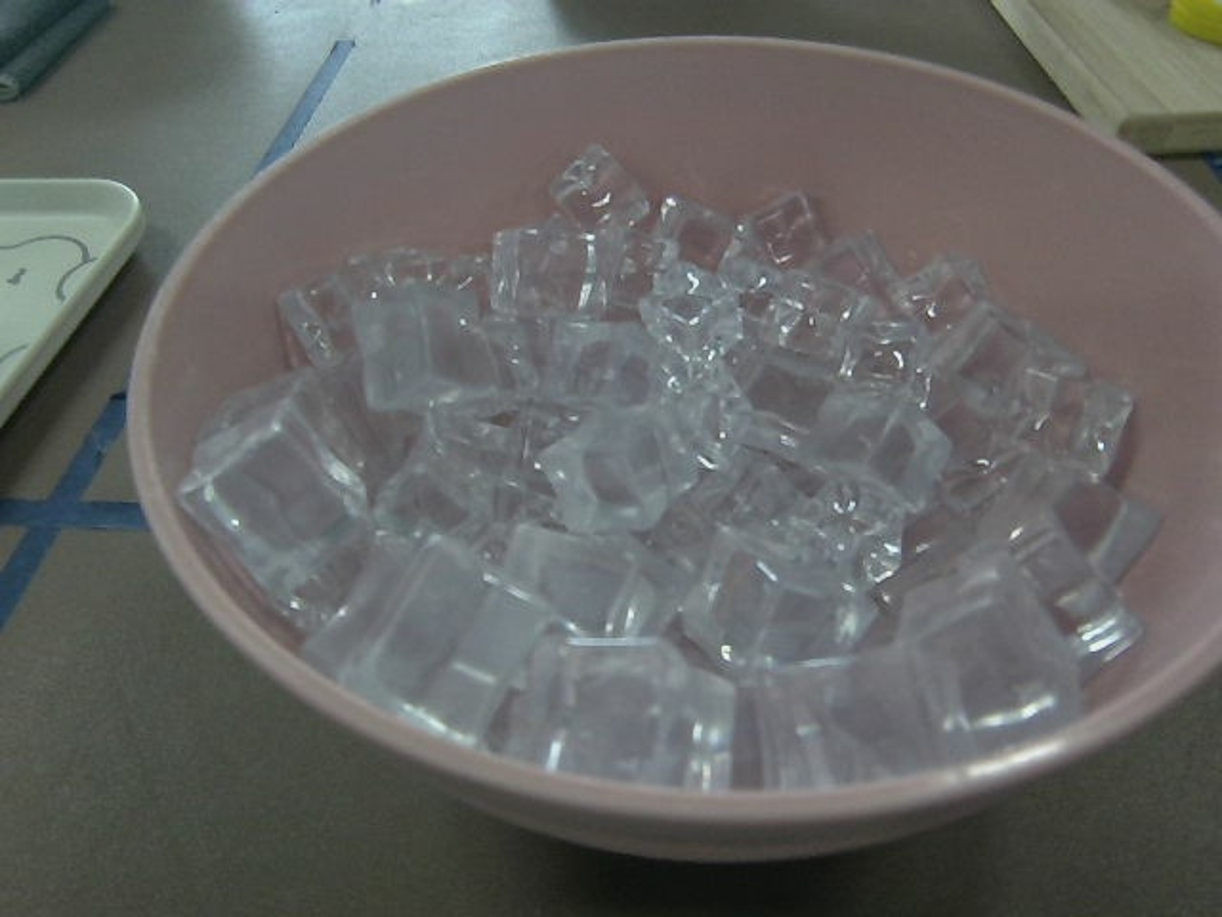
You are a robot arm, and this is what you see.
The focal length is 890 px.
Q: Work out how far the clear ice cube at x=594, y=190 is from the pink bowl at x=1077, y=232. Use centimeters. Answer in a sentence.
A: The direct distance between the clear ice cube at x=594, y=190 and the pink bowl at x=1077, y=232 works out to 11.7 centimeters.
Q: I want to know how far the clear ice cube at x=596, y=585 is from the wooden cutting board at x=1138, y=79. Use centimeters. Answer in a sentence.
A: As the crow flies, the clear ice cube at x=596, y=585 to the wooden cutting board at x=1138, y=79 is 36.7 centimeters.
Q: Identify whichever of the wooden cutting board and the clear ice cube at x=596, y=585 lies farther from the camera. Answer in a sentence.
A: Seen from the camera, of the wooden cutting board and the clear ice cube at x=596, y=585 the further one is the wooden cutting board.
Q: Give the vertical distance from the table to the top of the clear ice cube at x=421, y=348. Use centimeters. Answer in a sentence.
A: The top of the clear ice cube at x=421, y=348 is 7.2 centimeters above the table.
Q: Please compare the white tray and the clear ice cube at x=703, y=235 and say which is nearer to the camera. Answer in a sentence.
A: In the depth comparison of the white tray and the clear ice cube at x=703, y=235, the closer one is the clear ice cube.
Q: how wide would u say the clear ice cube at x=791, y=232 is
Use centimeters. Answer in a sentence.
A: The width of the clear ice cube at x=791, y=232 is 1.8 centimeters.
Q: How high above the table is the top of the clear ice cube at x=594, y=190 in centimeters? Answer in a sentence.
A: The top of the clear ice cube at x=594, y=190 is 7.2 centimeters above the table.
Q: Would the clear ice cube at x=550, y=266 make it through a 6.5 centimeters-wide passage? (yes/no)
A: Yes.
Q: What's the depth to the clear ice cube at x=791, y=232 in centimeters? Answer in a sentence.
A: The camera sees the clear ice cube at x=791, y=232 at a depth of 23.7 centimeters.
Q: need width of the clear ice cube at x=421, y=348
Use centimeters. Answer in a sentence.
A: From the image, the width of the clear ice cube at x=421, y=348 is estimated at 2.7 centimeters.
